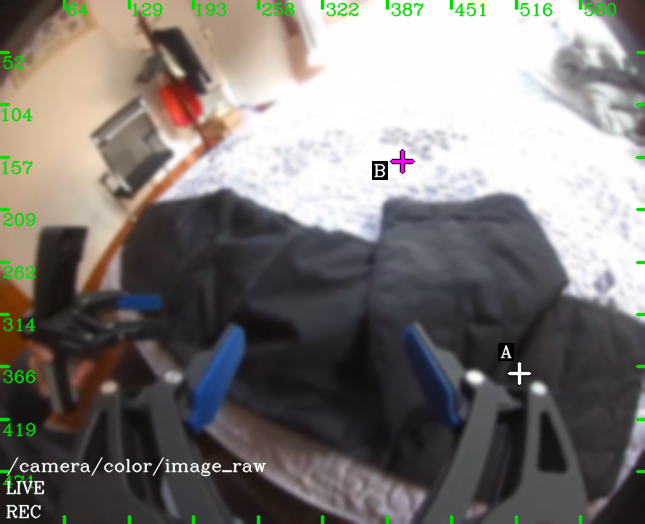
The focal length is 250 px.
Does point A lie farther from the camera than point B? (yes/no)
no
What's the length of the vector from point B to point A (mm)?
327mm
